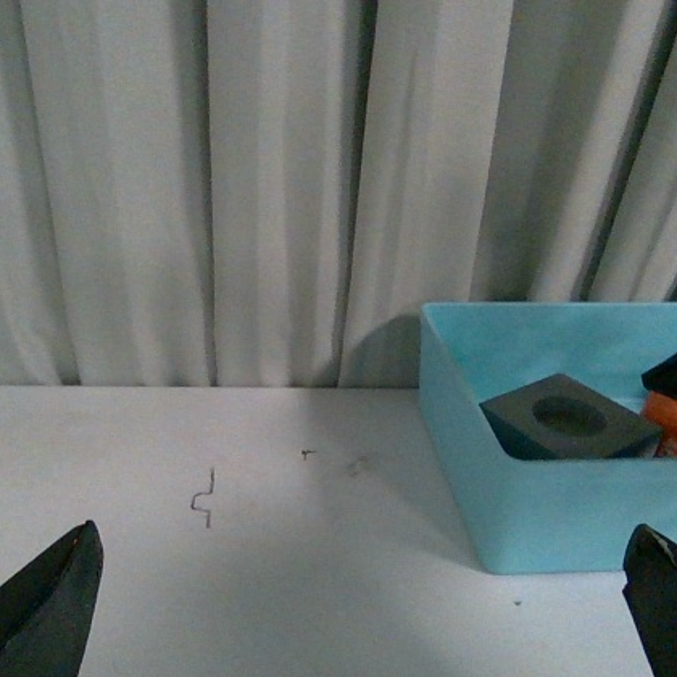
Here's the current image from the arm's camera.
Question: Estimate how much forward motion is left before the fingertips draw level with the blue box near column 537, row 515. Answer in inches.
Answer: 9.1 in

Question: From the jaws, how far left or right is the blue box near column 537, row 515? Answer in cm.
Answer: 14.5 cm to the right

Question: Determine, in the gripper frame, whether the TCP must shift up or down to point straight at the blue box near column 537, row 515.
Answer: down

